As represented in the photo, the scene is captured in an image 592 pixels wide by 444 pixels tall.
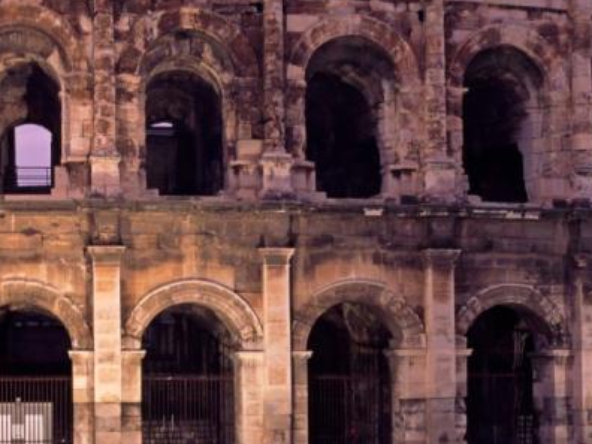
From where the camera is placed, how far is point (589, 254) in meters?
25.3

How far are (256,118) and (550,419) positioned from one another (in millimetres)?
6712

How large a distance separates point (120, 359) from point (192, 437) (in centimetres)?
295

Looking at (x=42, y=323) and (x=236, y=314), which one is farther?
(x=42, y=323)

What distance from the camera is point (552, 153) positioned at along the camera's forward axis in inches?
1015

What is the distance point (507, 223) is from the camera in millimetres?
24983

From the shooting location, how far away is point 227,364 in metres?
24.3

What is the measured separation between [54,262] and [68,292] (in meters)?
0.49

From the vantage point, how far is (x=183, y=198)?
2308 centimetres

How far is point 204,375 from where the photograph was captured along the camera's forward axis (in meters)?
24.6

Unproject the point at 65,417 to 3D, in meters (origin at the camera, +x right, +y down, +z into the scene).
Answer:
(-3.64, 3.10, 24.59)

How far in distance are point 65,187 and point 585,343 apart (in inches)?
338

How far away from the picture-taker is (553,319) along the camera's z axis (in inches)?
993

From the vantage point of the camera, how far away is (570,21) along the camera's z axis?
25.7 m

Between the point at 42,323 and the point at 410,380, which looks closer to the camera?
the point at 410,380

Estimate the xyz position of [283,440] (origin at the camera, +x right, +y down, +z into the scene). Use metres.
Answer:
(-0.19, 3.24, 23.43)

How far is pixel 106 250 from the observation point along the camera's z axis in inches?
894

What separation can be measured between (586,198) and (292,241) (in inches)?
196

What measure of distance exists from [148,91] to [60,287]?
5355 mm

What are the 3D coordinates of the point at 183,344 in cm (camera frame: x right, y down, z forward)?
(-201, 219, 2787)

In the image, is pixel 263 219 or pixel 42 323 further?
pixel 42 323
